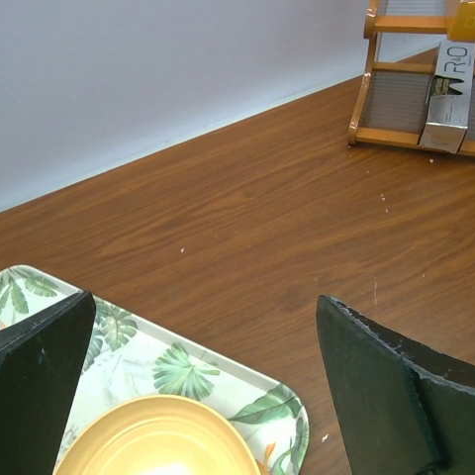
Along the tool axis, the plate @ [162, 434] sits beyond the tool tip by 26 mm.
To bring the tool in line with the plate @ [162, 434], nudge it left.
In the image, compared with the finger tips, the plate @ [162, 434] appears lower.
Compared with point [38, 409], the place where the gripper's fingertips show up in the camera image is higher.
